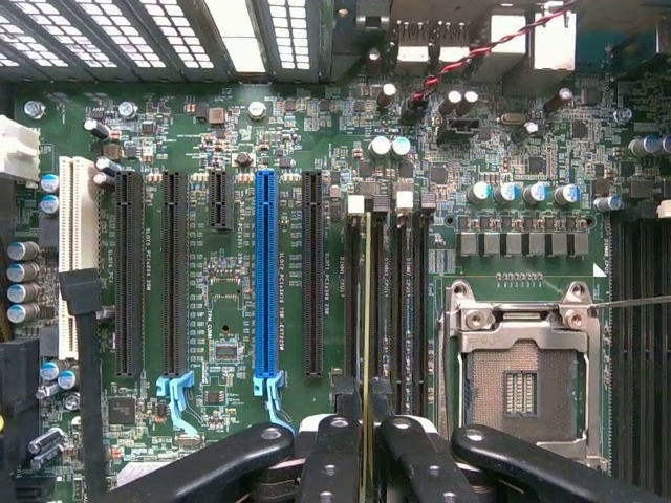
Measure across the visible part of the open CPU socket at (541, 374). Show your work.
Real size ≈ 7.6 cm
Opposite edges: (440, 374), (599, 375)
Size in pixels = √((599 - 440)² + (375 - 374)²) = 159 px
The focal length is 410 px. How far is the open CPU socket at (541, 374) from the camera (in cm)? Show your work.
Distance = focal length × real size / size in pixels = 410 × 7.6 / 159 = 19.6 cm
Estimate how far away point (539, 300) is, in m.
0.19
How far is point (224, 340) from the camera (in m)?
0.19
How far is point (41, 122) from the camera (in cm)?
18.7
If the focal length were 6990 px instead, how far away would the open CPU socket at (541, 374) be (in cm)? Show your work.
Distance = focal length × real size / size in pixels = 6990 × 7.6 / 159 = 334.1 cm
